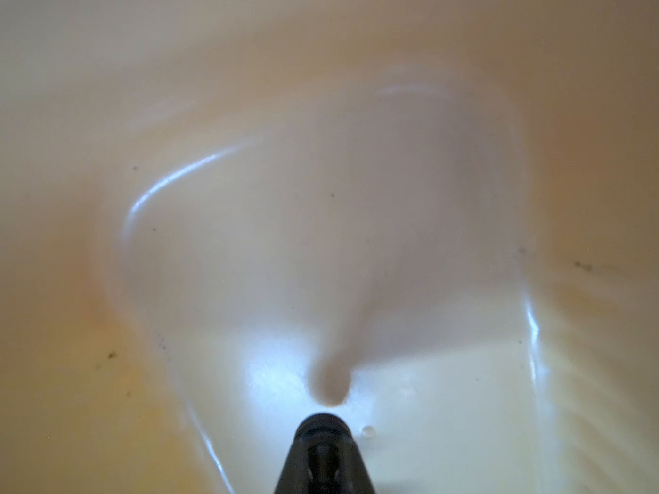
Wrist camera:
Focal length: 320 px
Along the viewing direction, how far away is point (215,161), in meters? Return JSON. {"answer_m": 0.099}
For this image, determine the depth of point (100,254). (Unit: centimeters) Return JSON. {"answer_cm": 10.2}
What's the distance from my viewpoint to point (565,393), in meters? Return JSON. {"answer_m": 0.105}
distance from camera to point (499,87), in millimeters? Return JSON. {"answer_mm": 89}
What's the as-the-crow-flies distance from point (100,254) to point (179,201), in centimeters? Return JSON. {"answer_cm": 3.1}
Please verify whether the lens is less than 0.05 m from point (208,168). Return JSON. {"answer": false}
